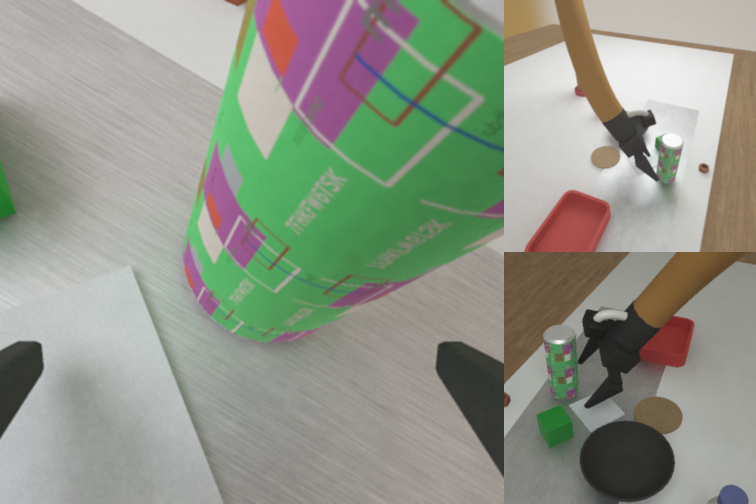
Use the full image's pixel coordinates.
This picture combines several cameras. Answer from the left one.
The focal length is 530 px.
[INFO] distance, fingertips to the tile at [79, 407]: 47mm.
